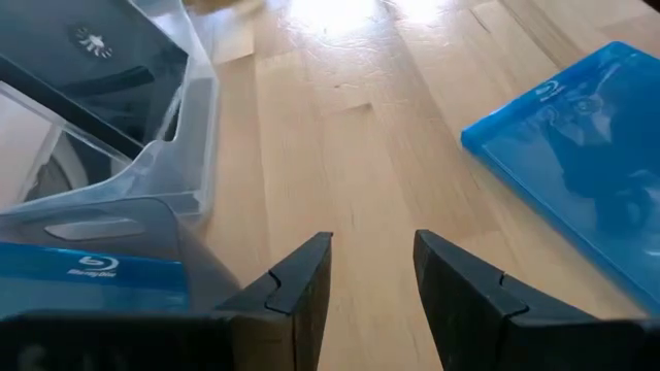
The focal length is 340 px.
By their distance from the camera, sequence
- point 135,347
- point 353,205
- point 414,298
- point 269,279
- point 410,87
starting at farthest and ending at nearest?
1. point 410,87
2. point 353,205
3. point 414,298
4. point 269,279
5. point 135,347

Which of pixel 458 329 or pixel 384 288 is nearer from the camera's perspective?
pixel 458 329

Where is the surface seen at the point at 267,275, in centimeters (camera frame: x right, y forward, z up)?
(-1.4, 7.3, -1.9)

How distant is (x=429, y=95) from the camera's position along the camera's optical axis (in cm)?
25.9

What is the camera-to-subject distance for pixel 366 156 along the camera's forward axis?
0.782ft

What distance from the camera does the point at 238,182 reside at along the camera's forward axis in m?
0.25

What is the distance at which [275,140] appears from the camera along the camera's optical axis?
0.26 m

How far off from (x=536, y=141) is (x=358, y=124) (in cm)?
12.2

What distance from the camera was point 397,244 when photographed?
0.654 ft

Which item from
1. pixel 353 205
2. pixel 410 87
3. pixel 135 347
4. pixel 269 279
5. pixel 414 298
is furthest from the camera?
pixel 410 87

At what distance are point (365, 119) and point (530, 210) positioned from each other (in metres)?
0.13

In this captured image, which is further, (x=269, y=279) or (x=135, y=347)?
(x=269, y=279)

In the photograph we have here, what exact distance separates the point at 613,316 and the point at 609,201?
0.210 ft

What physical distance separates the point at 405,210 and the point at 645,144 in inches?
5.81

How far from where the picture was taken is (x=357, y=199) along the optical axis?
221 mm

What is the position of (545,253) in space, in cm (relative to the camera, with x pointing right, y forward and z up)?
(11.6, 18.2, -3.5)

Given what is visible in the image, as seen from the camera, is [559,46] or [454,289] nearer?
[454,289]

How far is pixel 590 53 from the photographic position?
252 mm

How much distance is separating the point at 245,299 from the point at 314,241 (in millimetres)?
35

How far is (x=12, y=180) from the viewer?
0.29 meters

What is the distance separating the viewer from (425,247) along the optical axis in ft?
0.30

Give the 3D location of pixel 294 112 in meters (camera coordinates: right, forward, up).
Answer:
(-0.032, 0.275, 0.063)

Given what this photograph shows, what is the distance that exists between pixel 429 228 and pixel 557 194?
0.253ft
